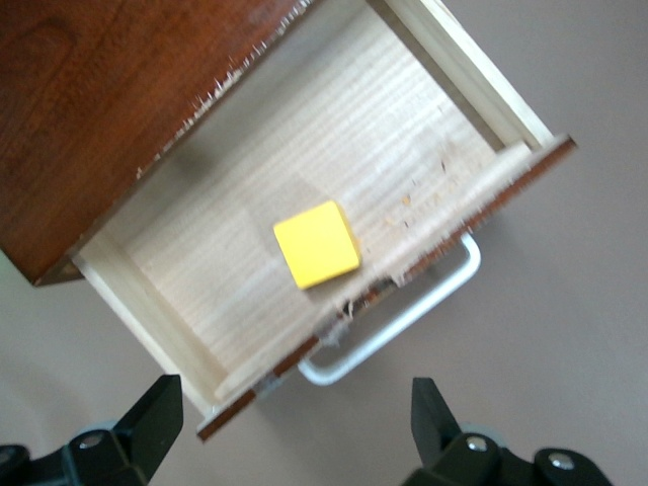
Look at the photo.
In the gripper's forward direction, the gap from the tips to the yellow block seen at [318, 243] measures 0.12 m.
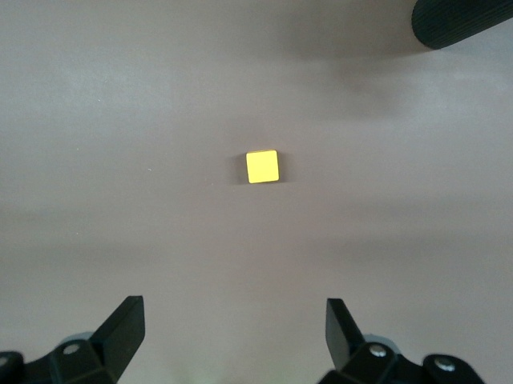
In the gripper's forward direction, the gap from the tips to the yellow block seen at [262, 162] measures 0.35 m.
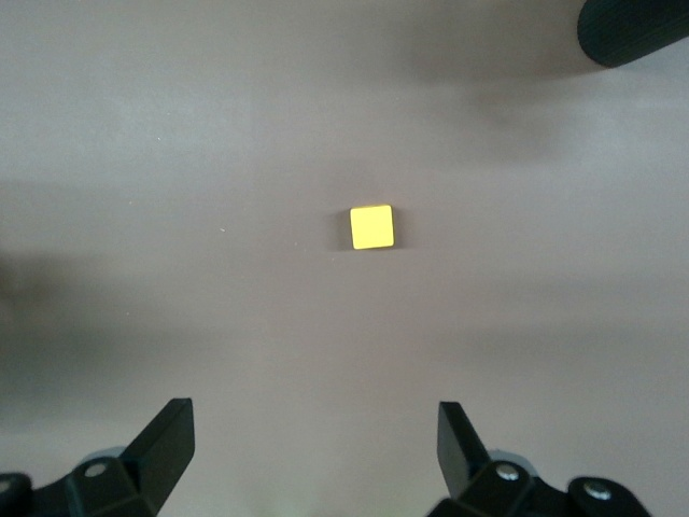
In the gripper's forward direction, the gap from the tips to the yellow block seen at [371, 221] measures 0.35 m.
